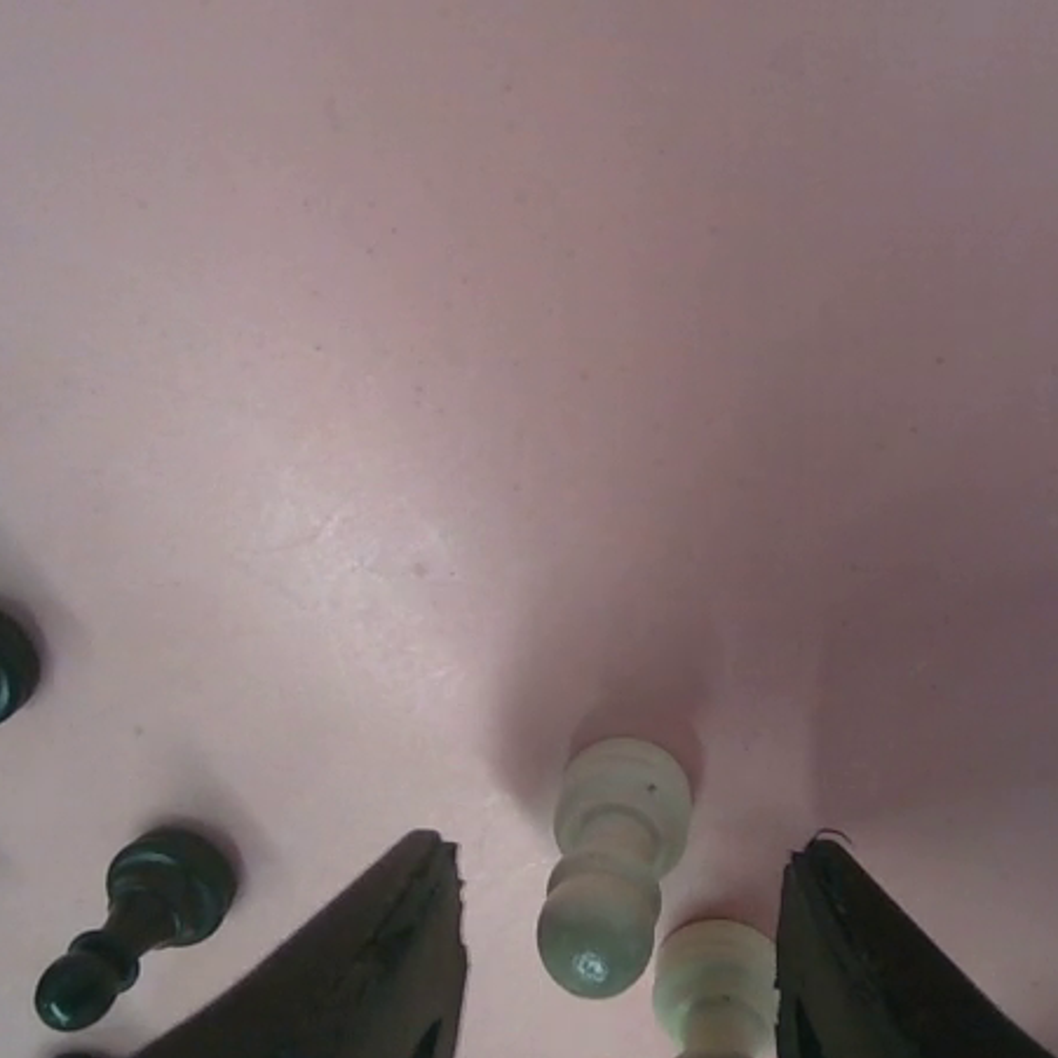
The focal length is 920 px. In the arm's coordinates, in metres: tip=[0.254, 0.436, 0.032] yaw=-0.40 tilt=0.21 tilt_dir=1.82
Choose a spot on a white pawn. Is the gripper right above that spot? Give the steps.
White pawn: pixel (625, 791)
Spot straight below the gripper: (628, 887)
Offset right in the image ≈ 0.000 m
Offset up in the image ≈ 0.009 m
Image right, in the arm's axes = (cos(yaw), sin(yaw)) = (cos(-0.40), sin(-0.40)) = (0.921, -0.389)
Image up, in the arm's axes = (-sin(yaw), cos(yaw)) = (0.389, 0.921)
Move = offset right * image right + offset up * image up = 0.000 * (0.921, -0.389) + 0.009 * (0.389, 0.921) = (0.004, 0.008) m
Goal = tip + move = (0.254, 0.436) + (0.004, 0.008) = (0.258, 0.444) m
Length of the move = sqrt(0.004^2 + 0.008^2) = 0.009 m
Lined up (within 0.02 m)? 0.009 < 0.02, so yes
